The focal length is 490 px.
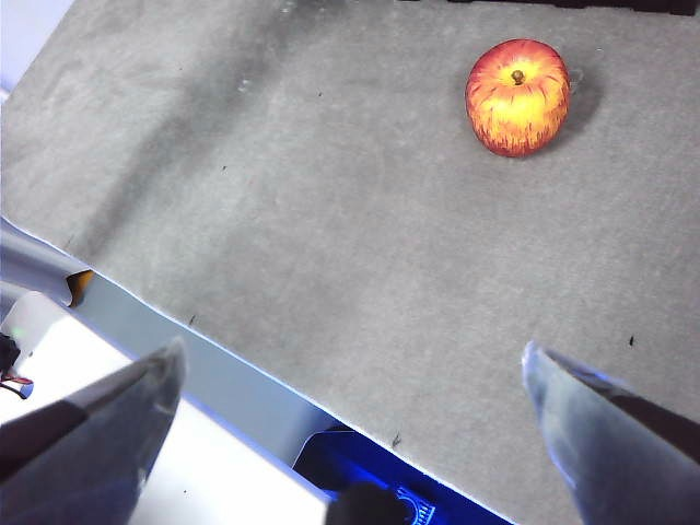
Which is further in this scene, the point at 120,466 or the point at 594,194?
the point at 594,194

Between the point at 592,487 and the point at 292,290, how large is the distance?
0.331m

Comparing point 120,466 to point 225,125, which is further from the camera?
point 225,125

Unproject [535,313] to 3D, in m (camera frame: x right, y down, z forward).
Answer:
(0.119, 0.035, 0.332)

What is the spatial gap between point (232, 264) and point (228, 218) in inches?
2.00

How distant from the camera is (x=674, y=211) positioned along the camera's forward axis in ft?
1.053

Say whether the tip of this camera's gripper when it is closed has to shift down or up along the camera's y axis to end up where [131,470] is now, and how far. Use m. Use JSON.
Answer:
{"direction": "down", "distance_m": 0.018}

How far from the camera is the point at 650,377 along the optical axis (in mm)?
293

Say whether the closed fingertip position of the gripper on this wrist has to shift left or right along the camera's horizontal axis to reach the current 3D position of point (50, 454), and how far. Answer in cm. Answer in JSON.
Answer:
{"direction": "left", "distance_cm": 4.9}

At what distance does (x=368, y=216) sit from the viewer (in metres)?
0.413

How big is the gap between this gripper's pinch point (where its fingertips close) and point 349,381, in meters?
0.243

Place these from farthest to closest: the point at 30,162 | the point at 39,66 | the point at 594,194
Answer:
the point at 39,66, the point at 30,162, the point at 594,194

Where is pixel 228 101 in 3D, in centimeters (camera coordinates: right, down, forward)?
(-14.3, -17.5, 54.1)

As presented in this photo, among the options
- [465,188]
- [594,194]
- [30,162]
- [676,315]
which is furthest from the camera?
[30,162]

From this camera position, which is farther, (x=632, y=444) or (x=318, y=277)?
(x=318, y=277)

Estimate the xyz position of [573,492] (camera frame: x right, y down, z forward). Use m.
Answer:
(0.048, 0.052, 0.111)

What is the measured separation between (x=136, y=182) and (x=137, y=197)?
0.073 feet

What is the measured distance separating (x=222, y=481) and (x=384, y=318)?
174 mm

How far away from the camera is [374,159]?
43.2 cm

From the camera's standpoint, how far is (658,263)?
0.314m

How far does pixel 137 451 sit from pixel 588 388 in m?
0.097

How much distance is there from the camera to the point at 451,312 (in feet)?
1.167

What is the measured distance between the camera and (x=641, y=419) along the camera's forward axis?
92 mm

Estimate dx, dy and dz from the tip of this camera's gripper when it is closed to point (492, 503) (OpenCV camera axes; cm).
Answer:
(8.2, 12.2, 16.8)

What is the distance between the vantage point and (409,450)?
0.333 m

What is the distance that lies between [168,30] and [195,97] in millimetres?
146

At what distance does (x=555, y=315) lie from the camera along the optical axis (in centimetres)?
32.7
